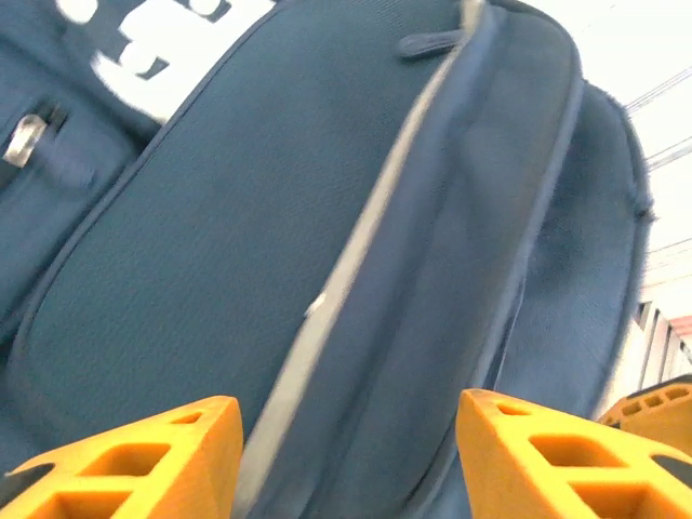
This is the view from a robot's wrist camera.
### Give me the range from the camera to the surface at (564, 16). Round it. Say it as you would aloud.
forty-eight centimetres

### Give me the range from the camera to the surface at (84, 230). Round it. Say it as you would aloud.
eighteen centimetres

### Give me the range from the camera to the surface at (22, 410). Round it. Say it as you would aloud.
fifteen centimetres

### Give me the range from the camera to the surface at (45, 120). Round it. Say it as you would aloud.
eighteen centimetres

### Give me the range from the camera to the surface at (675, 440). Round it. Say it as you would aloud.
twenty-two centimetres

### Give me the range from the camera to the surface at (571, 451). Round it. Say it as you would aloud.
seven centimetres

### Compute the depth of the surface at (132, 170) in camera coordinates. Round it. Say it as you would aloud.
nineteen centimetres

